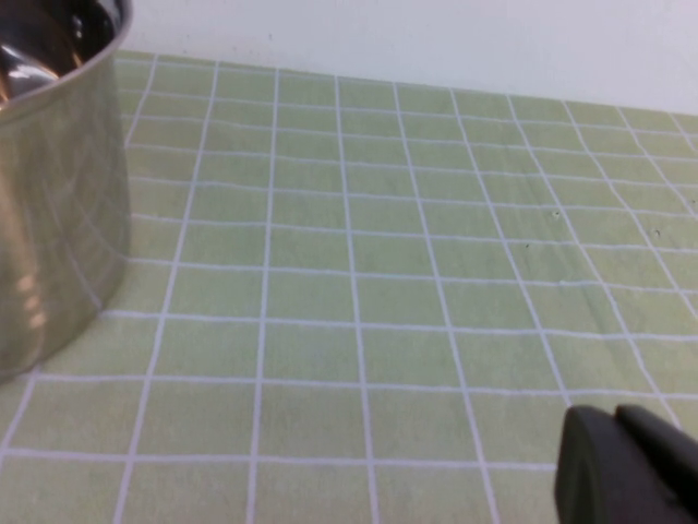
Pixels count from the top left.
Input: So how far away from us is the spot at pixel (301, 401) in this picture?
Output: Approximately 0.303 m.
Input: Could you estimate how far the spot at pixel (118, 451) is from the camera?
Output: 0.271 m from the camera.
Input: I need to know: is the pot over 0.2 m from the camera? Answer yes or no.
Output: yes
